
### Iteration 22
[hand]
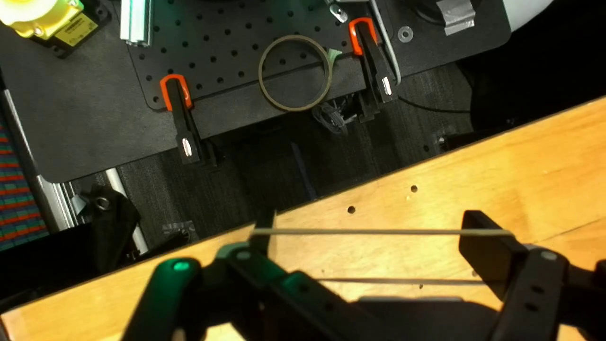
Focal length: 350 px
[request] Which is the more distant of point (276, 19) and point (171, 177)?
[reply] point (171, 177)
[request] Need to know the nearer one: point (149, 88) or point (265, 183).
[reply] point (149, 88)
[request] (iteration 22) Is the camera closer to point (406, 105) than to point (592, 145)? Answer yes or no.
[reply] no

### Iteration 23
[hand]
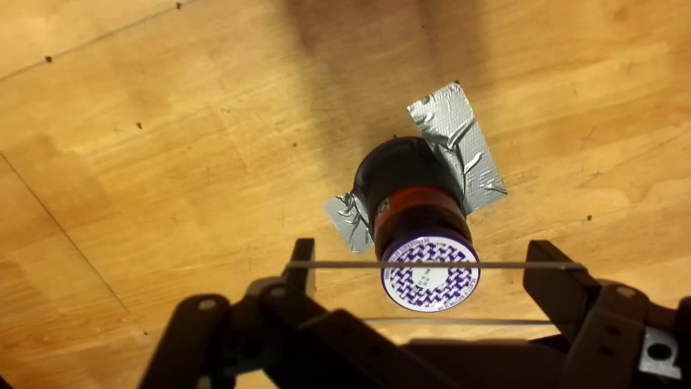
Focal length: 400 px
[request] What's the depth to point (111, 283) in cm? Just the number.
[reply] 45.3
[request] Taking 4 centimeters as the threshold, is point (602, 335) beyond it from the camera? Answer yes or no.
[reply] yes
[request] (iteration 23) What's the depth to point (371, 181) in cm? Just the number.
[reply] 35.6
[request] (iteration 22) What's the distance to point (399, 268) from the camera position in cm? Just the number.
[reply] 46.1
